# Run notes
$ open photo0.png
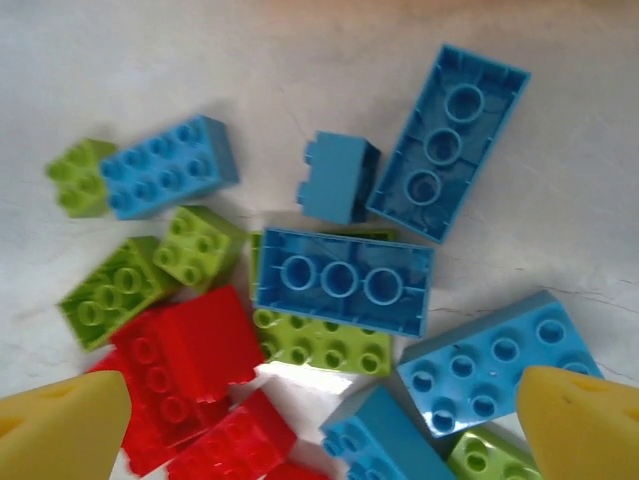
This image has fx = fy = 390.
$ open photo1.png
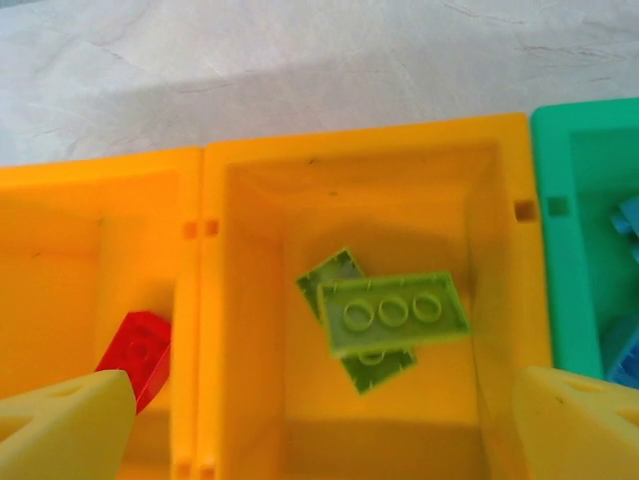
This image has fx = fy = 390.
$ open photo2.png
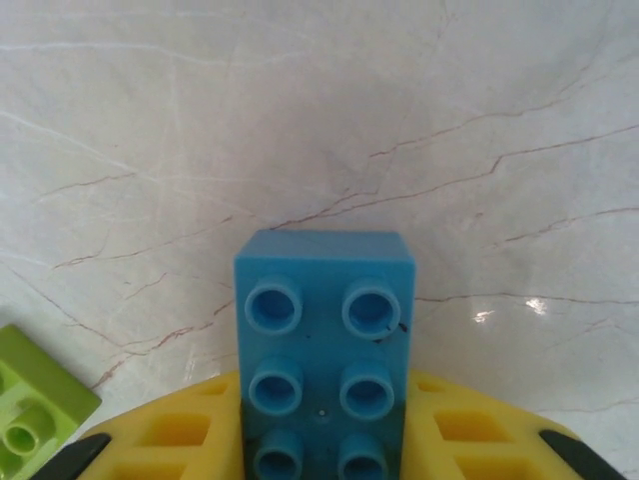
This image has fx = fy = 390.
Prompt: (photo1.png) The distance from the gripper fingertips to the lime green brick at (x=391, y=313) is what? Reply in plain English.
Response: 8.3 centimetres from the fingertips.

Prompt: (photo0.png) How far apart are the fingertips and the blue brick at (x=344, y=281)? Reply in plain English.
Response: 5.9 centimetres, roughly.

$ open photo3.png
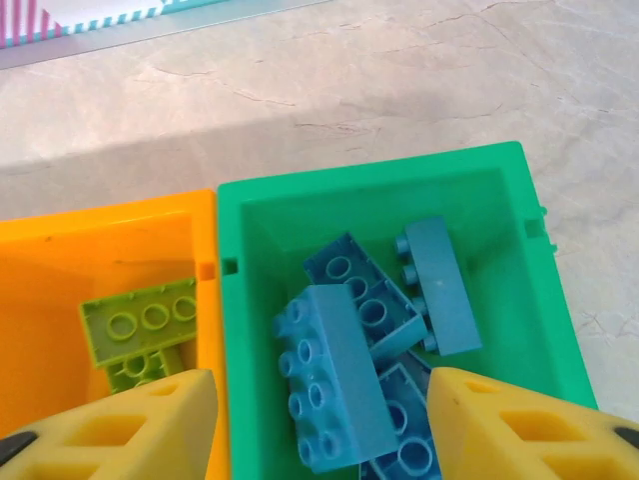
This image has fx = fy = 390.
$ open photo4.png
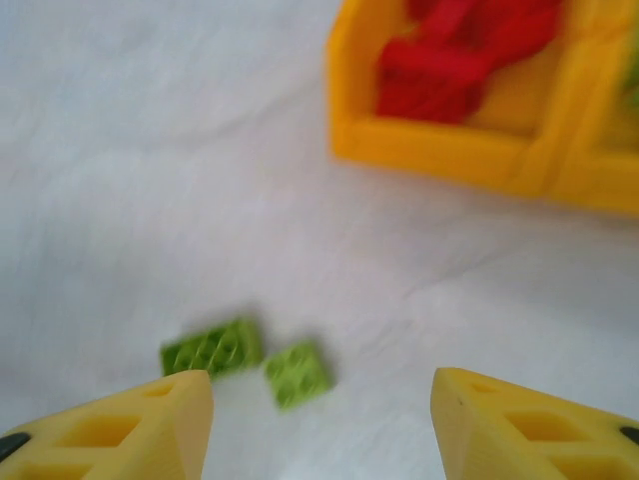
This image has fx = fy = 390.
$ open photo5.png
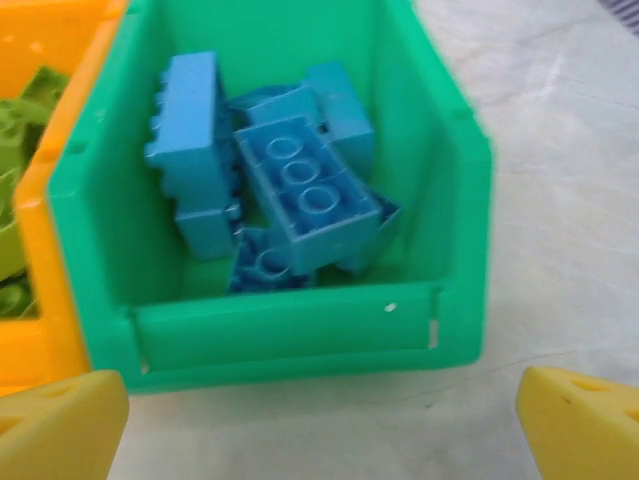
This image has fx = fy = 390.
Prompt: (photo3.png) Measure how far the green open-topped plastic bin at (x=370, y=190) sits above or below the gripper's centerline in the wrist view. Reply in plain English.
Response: Should be 2.2 centimetres up.

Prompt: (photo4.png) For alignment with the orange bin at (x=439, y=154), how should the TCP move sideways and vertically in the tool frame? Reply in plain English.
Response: The move is 6.5 centimetres right and 2.1 centimetres up.

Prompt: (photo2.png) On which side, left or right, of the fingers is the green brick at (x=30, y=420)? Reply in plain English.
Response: Left, that's it.

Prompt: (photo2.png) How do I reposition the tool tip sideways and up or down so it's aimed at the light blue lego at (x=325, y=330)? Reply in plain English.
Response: Shift it 0.0 centimetres right and 2.7 centimetres up.

